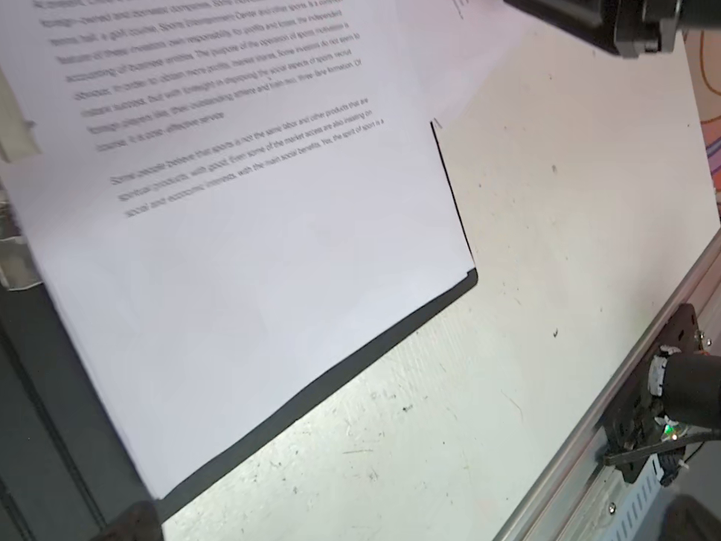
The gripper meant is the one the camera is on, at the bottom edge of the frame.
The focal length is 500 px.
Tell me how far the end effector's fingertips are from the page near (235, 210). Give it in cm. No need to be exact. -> 17 cm
